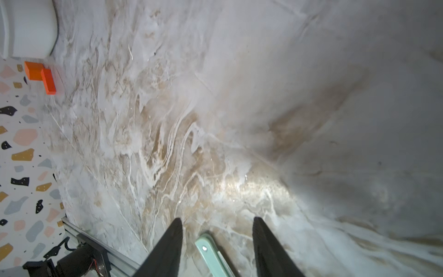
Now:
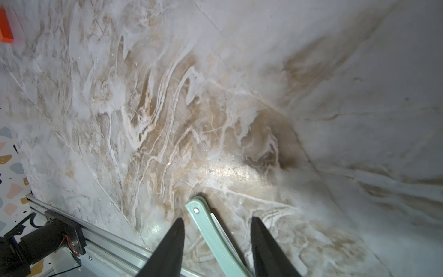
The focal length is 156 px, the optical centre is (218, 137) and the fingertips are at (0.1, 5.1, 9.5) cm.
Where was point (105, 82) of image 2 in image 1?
[125, 129]
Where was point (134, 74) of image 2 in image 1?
[148, 125]
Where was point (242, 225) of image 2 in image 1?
[247, 264]
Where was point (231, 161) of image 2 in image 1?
[233, 204]
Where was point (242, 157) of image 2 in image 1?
[241, 202]
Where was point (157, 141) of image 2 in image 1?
[169, 181]
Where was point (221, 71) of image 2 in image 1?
[218, 128]
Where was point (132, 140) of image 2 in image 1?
[148, 178]
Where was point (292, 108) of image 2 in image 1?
[280, 162]
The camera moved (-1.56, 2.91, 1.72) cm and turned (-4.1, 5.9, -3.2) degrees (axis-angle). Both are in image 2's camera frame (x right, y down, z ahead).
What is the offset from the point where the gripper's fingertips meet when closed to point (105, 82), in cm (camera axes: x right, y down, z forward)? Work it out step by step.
Match in image 1: (125, 129)
Lens distortion: small, but non-square pixels can throw off triangulation
Depth: about 19.2 cm
Right of the camera: about -13.9 cm
Down from the camera: about -6.4 cm
Offset = (right, down, depth) - fingertips = (-13.9, -6.4, 19.2) - (0.1, 5.1, 9.5) = (-14.0, -11.5, 9.7) cm
Between the fingers? no
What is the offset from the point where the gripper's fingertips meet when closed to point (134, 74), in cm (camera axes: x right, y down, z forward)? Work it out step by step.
Match in image 1: (148, 125)
Lens distortion: small, but non-square pixels can throw off triangulation
Depth: about 16.6 cm
Right of the camera: about -8.9 cm
Down from the camera: about -6.3 cm
Offset = (right, down, depth) - fingertips = (-8.9, -6.3, 16.6) - (0.1, 5.1, 9.5) = (-9.0, -11.4, 7.1) cm
Between the fingers? no
